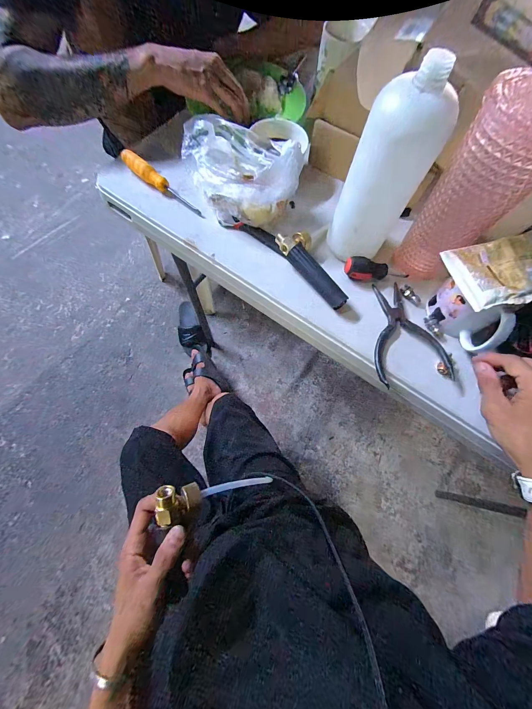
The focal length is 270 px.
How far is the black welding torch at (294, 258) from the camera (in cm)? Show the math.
Opposite edges: (230, 217), (346, 304)
Physical span across the view ~ 21.7 cm
Apparent span = sqrt((346 - 230)**2 + (304 - 217)**2) = 145 px
Depth = focal length * physical span / apparent span = 270 * 21.7 / 145 = 40.4 cm
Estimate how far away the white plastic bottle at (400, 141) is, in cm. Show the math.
Opposite edges: (452, 52), (333, 254)
Physical span across the view ~ 28.8 cm
Apparent span = sqrt((452 - 333)**2 + (254 - 52)**2) = 234 px
Depth = focal length * physical span / apparent span = 270 * 28.8 / 234 = 33.2 cm
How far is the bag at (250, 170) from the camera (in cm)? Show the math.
Opposite edges: (181, 158), (303, 158)
Physical span across the view ~ 18.6 cm
Apparent span = 303 - 181 = 122 px
Depth = focal length * physical span / apparent span = 270 * 18.6 / 122 = 41.2 cm
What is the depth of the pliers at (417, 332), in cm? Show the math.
Opposite edges: (382, 293), (382, 384)
Physical span across the view ~ 12.6 cm
Apparent span = 384 - 293 = 91 px
Depth = focal length * physical span / apparent span = 270 * 12.6 / 91 = 37.4 cm
